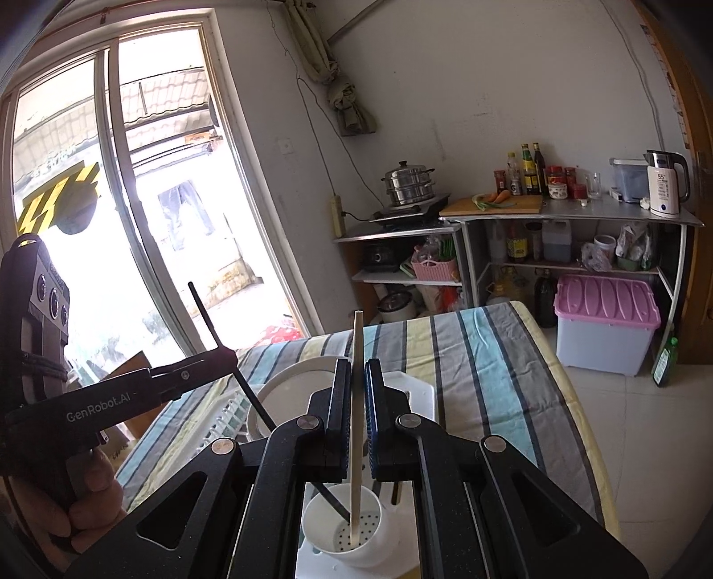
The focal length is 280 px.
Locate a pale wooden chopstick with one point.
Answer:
[358,356]

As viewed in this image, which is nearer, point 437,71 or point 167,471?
point 167,471

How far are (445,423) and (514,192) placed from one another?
4.219ft

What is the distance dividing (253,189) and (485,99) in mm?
1310

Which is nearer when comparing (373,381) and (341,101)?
(373,381)

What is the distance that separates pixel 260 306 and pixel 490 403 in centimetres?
281.2

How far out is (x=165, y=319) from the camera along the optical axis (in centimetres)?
103.9

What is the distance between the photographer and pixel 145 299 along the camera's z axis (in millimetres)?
991

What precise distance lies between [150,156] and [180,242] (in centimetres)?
106.1

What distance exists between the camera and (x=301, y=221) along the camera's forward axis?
4.522 feet

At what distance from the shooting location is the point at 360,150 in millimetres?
1599

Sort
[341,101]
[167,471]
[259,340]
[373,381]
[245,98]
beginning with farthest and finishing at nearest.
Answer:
[259,340], [341,101], [245,98], [167,471], [373,381]

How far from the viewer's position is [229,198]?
2769 mm

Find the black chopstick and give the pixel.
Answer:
[208, 322]

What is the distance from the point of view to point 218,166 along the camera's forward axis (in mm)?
2660

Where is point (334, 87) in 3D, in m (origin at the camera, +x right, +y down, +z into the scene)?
(-0.124, -1.317, 1.339)

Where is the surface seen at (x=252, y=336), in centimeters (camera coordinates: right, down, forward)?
(-90.7, 33.7, 230.6)

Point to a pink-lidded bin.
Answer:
(606, 321)

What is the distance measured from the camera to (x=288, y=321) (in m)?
2.293

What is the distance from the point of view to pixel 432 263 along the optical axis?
4.040 feet
